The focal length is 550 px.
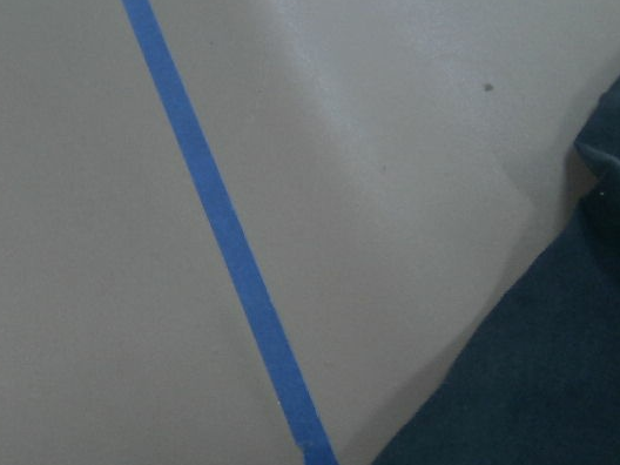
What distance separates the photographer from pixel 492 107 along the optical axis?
224mm

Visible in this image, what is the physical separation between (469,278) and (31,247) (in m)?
0.15

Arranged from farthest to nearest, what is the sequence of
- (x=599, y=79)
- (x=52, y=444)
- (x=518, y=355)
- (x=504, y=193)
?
(x=599, y=79) > (x=504, y=193) > (x=518, y=355) > (x=52, y=444)

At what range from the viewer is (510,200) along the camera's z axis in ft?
0.69

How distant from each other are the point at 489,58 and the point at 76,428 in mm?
210

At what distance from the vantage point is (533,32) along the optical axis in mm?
238

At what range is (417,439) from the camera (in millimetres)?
177

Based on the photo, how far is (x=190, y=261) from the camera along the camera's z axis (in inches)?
7.53

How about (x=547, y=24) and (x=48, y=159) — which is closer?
(x=48, y=159)

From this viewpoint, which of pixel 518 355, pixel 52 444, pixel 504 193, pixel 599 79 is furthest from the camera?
pixel 599 79

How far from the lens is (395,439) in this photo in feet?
0.58

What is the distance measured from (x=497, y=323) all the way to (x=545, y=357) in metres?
0.02

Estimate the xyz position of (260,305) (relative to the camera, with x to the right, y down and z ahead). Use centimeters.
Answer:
(-1.7, 2.5, 18.9)

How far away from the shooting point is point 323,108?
21.5 centimetres

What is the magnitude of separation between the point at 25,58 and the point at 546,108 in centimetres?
20.9

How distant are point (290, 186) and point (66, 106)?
0.09 metres

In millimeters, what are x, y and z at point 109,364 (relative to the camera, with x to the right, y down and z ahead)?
(-65, 43, 178)

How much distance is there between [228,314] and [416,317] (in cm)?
6.6

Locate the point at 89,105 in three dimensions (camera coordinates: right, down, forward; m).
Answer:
(-0.084, -0.048, 0.206)

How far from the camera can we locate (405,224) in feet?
0.67

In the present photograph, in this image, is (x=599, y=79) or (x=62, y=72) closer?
(x=62, y=72)

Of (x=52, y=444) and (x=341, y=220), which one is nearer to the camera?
(x=52, y=444)

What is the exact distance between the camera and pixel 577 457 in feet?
0.60
